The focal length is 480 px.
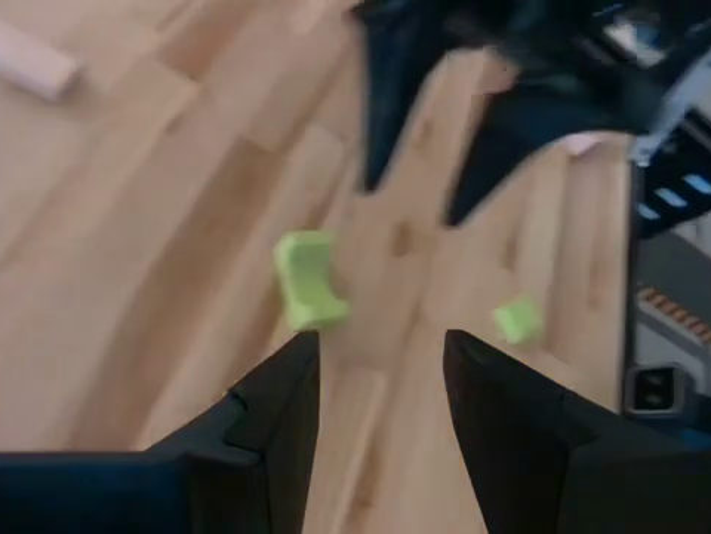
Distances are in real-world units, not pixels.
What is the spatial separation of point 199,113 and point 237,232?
0.316 ft

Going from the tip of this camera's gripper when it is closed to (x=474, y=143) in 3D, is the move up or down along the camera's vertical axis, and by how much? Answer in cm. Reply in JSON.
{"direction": "up", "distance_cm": 7.6}

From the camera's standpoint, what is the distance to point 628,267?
0.52 m

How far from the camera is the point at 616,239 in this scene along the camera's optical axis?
531 mm

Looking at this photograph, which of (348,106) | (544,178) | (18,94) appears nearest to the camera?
(18,94)

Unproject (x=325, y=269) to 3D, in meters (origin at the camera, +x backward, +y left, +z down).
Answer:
(-0.348, 0.022, 0.002)

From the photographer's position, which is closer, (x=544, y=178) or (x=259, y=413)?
(x=259, y=413)

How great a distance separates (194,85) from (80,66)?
7.5cm

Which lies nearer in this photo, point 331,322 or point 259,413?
point 259,413

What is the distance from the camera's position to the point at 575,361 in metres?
0.43

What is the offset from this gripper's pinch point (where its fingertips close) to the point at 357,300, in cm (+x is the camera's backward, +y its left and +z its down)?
(-24.2, 0.6, 0.4)

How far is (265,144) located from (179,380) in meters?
0.18

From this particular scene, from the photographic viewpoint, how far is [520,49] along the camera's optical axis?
18.6cm

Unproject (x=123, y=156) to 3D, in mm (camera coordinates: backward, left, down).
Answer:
(-309, 152, -72)

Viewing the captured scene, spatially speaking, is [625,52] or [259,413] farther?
[625,52]

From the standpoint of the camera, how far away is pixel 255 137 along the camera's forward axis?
1.189 ft

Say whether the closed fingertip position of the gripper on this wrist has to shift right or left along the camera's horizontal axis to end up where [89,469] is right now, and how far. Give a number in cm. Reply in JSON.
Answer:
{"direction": "left", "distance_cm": 2.7}

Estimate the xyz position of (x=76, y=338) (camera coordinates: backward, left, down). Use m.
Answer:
(-0.259, 0.154, 0.040)

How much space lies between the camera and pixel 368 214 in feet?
1.26

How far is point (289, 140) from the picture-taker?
1.234 ft

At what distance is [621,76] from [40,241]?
0.31m

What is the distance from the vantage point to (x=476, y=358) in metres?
0.09

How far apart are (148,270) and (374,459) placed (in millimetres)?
187

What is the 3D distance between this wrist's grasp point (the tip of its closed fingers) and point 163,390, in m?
0.20

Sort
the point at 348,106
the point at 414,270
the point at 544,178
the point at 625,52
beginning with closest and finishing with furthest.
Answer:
the point at 625,52 < the point at 414,270 < the point at 348,106 < the point at 544,178

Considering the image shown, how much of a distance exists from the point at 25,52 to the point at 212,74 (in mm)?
121

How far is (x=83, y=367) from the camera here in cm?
25.6
